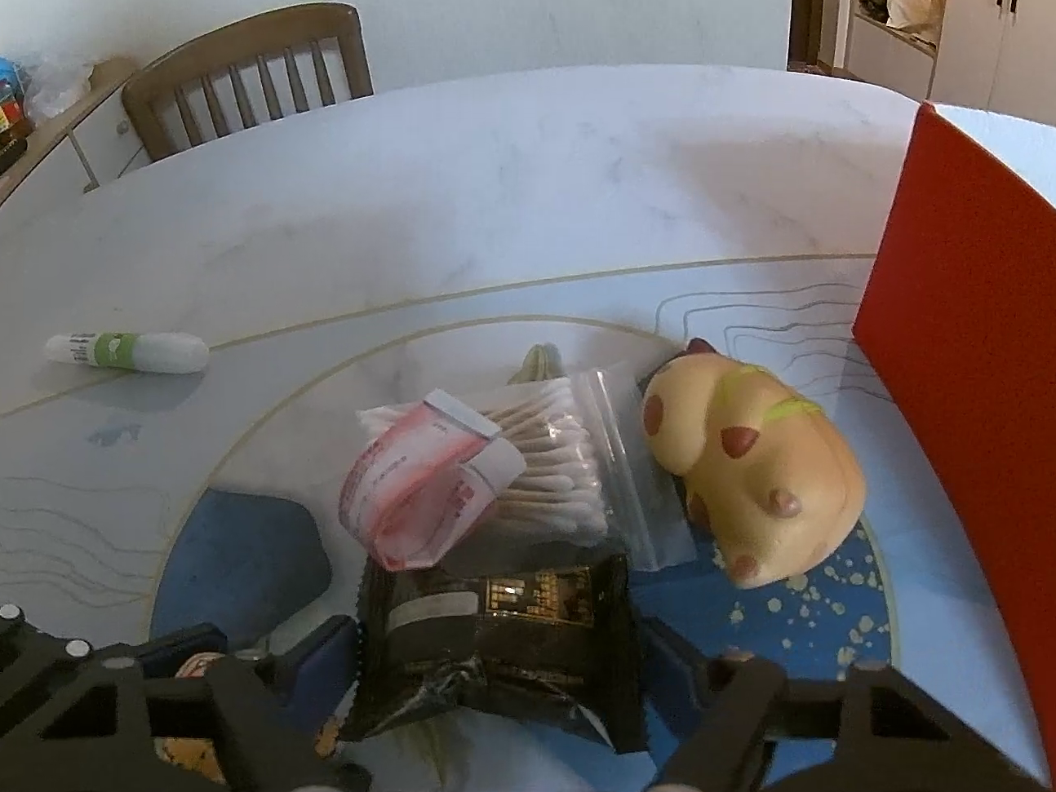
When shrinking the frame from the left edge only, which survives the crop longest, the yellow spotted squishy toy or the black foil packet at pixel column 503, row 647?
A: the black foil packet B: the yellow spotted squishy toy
B: the yellow spotted squishy toy
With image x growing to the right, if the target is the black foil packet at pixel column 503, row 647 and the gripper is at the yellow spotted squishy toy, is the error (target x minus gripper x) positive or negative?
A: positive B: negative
B: negative
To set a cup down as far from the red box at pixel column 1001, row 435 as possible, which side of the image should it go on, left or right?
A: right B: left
B: left
